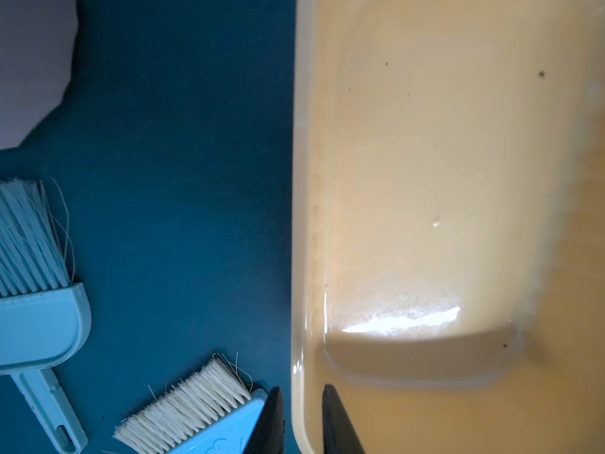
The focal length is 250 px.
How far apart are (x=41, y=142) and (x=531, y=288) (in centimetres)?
30.3

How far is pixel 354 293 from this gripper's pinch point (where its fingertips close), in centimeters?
7.9

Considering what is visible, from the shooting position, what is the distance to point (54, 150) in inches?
5.77

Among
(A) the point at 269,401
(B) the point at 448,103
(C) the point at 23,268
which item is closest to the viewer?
(A) the point at 269,401

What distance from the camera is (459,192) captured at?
0.147 meters

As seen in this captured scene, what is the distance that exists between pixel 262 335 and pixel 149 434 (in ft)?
0.399

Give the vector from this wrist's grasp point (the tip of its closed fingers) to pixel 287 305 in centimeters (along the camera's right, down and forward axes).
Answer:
(-1.0, -0.6, 7.6)

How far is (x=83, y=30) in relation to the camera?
0.436 ft

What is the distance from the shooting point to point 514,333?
167 millimetres

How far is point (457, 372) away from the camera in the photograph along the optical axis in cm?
17.4

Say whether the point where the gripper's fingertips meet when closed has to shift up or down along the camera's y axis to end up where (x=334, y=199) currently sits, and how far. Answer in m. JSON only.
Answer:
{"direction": "up", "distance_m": 0.070}

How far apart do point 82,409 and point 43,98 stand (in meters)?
0.208

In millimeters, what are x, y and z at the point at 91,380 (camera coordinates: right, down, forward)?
(-159, 108, 185)

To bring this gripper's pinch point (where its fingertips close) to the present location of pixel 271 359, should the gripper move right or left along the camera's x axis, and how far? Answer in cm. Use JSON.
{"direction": "left", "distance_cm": 2.2}

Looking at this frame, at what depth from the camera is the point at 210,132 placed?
143 mm

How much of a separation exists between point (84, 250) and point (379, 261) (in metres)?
0.186

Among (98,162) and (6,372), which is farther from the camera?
(6,372)

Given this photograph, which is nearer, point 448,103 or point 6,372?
point 448,103

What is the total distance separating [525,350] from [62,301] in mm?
304

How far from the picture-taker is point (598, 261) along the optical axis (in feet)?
0.432

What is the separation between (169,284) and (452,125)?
0.190m

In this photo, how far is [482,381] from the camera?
0.172 metres

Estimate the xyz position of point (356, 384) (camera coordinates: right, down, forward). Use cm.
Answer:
(3.9, 10.6, 17.6)

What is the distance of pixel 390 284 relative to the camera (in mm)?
161

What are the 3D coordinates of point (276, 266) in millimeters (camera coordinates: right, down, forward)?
(-16, 24, 161)

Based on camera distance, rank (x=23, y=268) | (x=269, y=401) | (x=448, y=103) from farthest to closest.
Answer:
(x=23, y=268), (x=448, y=103), (x=269, y=401)
